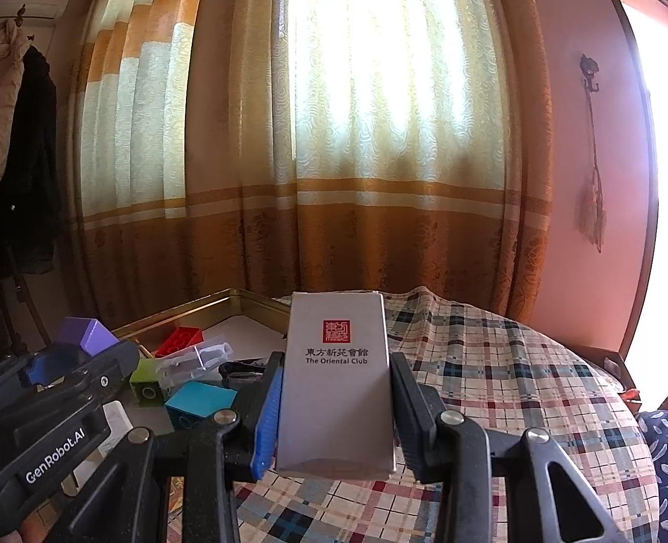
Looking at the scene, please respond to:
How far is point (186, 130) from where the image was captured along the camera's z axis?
0.676 metres

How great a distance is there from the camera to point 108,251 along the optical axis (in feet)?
3.430

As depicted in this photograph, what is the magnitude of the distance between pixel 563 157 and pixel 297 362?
2.888ft

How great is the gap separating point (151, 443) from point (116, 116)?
1.349 meters

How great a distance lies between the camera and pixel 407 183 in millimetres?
665

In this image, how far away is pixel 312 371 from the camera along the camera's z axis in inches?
4.17

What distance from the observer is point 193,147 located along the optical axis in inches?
26.87

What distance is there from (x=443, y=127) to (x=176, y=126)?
0.790m

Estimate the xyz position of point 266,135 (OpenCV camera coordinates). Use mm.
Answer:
(-183, -368, 735)

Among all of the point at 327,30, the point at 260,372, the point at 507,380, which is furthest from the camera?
the point at 327,30

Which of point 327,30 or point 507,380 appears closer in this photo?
point 507,380

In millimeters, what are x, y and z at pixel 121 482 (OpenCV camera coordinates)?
(-55, 53, 47)

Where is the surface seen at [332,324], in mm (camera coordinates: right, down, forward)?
(-1, 21, 120)

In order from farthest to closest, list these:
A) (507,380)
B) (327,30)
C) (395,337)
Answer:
(327,30), (395,337), (507,380)

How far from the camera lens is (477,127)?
595 mm

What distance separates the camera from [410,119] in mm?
631

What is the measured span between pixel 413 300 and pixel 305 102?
0.551 metres

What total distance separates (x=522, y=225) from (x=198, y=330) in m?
0.651

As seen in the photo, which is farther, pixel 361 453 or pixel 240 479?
pixel 361 453

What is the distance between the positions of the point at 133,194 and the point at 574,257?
1468 millimetres

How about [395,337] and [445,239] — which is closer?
[395,337]

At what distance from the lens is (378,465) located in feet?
0.270

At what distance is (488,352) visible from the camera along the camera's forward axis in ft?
1.013
